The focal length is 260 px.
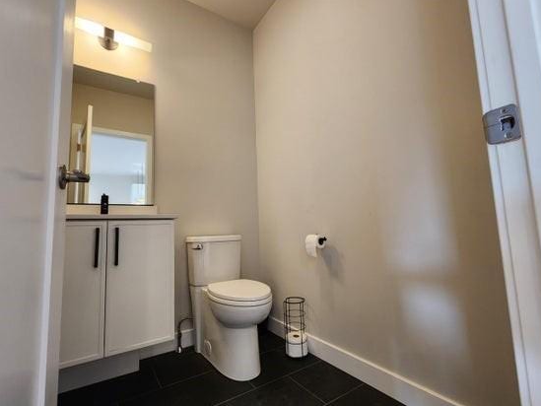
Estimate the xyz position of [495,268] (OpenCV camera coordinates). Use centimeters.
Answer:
(80, 23, 93)

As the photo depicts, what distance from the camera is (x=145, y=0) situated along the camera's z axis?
1.90 meters

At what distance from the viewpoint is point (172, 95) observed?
1958 millimetres

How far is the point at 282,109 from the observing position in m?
2.02

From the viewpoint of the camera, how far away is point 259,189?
7.49 ft

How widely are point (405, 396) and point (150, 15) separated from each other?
286 cm

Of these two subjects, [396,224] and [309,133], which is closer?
[396,224]

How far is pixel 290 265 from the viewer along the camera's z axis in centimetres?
188

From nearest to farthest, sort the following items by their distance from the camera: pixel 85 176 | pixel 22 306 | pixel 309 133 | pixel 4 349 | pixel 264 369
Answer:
pixel 4 349
pixel 22 306
pixel 85 176
pixel 264 369
pixel 309 133

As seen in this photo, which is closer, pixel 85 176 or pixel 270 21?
pixel 85 176

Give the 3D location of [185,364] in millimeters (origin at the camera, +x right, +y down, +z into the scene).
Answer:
(-526, 997, 1581)

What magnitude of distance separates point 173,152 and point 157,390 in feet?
4.89

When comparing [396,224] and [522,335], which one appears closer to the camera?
[522,335]

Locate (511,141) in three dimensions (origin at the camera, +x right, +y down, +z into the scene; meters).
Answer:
(0.40, -0.10, 0.43)

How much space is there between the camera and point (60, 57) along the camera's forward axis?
659 millimetres

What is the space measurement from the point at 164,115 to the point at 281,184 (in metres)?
1.03

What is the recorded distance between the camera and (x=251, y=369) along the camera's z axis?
4.60 ft

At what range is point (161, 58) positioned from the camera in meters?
1.93

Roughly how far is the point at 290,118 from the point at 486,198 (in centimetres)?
133

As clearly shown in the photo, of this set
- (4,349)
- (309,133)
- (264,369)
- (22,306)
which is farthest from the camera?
(309,133)

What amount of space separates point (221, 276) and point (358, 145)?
1.25 meters

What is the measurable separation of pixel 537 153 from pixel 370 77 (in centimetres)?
113

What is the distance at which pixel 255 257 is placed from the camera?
2.21 metres
